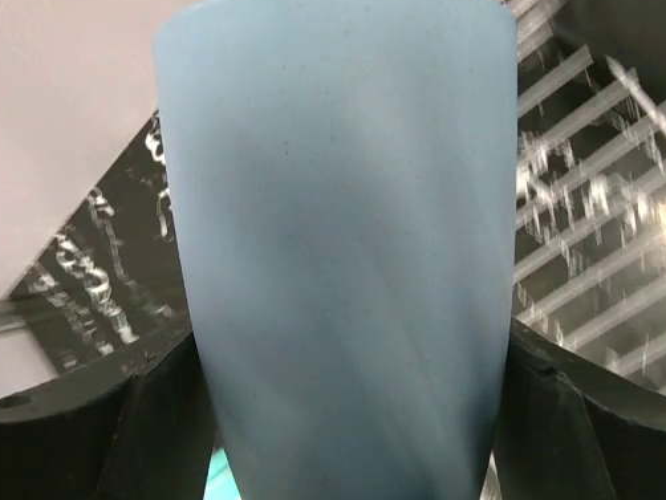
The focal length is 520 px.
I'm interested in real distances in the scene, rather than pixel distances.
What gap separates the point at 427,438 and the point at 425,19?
6.9cm

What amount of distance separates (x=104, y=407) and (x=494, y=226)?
0.220 feet

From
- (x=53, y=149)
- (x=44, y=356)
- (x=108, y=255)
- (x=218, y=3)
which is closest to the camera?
(x=218, y=3)

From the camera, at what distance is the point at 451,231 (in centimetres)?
8.2

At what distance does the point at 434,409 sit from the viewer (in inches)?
3.55

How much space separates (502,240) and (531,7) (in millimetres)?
329

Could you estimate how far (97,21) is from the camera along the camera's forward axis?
14.85 inches

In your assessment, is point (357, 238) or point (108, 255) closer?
point (357, 238)

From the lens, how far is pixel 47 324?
57.7 cm

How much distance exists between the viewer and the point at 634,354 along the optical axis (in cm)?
34.5

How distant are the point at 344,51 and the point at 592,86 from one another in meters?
0.335

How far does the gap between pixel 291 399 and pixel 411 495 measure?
0.098 feet

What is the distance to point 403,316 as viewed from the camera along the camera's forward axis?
0.083m

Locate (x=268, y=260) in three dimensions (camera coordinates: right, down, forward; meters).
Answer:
(-0.010, 0.002, 0.082)

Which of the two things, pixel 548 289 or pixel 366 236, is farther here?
pixel 548 289

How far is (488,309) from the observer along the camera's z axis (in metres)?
0.094

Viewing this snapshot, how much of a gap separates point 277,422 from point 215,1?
0.226 feet

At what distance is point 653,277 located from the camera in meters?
0.337

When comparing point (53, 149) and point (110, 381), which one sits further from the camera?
point (53, 149)

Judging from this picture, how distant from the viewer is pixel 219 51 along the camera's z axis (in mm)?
75

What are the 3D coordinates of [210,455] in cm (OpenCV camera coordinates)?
(-2.6, 4.5, 11.4)

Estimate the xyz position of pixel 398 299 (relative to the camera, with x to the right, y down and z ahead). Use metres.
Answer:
(0.011, 0.008, 0.082)

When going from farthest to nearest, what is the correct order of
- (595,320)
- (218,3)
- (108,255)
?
1. (108,255)
2. (595,320)
3. (218,3)
